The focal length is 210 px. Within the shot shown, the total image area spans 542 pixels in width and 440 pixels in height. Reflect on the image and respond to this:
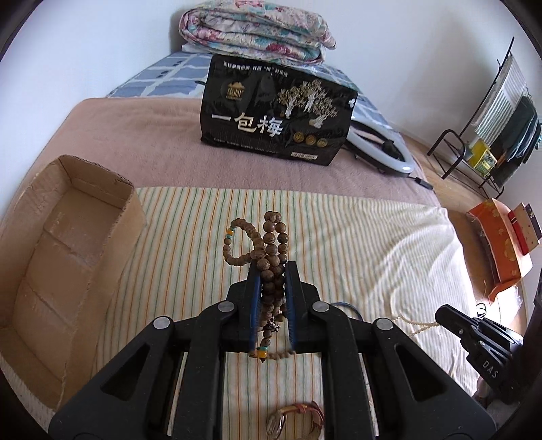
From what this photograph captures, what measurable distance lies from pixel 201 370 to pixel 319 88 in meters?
0.335

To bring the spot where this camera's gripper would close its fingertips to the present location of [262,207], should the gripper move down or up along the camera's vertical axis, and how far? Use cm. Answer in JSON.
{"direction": "up", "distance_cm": 4.3}

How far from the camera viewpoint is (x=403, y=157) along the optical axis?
462 millimetres

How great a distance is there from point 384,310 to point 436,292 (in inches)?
5.52

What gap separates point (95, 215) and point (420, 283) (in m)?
0.477

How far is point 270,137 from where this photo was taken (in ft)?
1.022

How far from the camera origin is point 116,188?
0.180m

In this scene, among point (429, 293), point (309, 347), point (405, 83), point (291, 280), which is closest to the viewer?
point (309, 347)

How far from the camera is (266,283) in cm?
11.2

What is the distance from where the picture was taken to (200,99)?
1.314ft

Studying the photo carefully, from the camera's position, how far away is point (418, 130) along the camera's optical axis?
153.3 centimetres

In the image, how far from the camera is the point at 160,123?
13.03 inches

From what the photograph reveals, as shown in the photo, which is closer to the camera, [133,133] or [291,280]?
[291,280]

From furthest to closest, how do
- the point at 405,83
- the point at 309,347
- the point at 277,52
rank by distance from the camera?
the point at 405,83
the point at 277,52
the point at 309,347

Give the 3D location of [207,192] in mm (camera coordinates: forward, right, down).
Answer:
(261, -84, -28)

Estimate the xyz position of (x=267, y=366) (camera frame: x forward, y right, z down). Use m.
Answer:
(0.162, -0.004, 0.147)

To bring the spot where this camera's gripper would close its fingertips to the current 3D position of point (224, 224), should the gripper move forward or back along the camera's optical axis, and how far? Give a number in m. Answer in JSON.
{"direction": "forward", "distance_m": 0.111}

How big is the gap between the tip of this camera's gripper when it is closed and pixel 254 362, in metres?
0.113

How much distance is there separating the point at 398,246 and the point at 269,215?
0.869 ft

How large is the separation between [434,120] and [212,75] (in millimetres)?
2118

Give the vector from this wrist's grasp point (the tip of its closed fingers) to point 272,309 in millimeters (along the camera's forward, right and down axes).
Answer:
(-18, 0, 21)

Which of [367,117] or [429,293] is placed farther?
[367,117]

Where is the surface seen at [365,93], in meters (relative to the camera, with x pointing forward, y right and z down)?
(1.330, 0.736, -0.946)

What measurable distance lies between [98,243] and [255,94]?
0.288 m

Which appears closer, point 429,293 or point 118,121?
point 429,293

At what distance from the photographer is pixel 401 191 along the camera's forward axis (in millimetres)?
389

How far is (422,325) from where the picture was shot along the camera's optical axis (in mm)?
217
